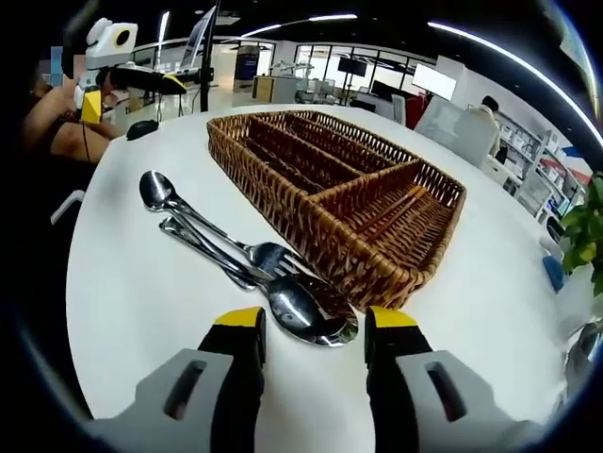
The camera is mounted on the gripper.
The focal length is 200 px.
[INFO] depth of the spot at (302, 60): 4.50m
[INFO] the spot at (300, 72) depth value: 4.42m
[INFO] the spot at (317, 87) z-depth: 4.51m
[INFO] viewer distance to the spot at (263, 53): 4.21m
[INFO] the spot at (165, 213) camera distance: 0.17m
[INFO] the spot at (401, 119) distance to camera: 1.69m
[INFO] the spot at (266, 70) camera depth: 4.61m
